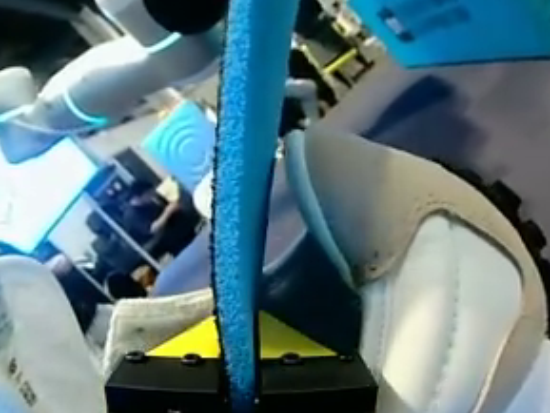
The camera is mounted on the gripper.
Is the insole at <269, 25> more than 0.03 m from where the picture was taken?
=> Yes
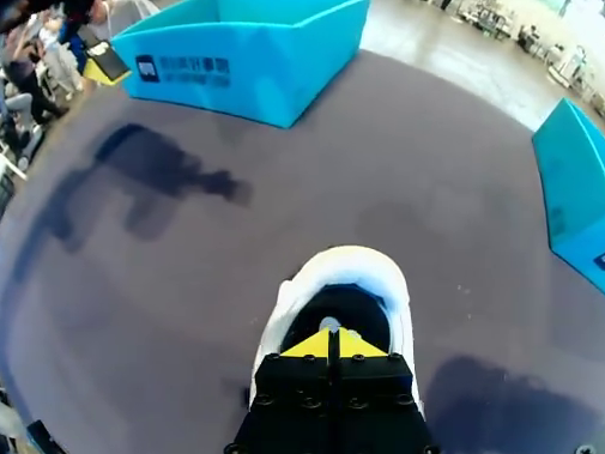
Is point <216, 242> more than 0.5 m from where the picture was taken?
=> No
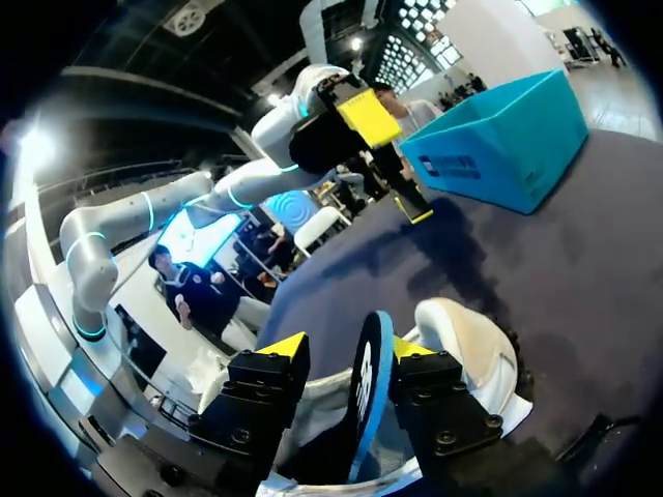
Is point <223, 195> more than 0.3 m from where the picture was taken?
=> Yes
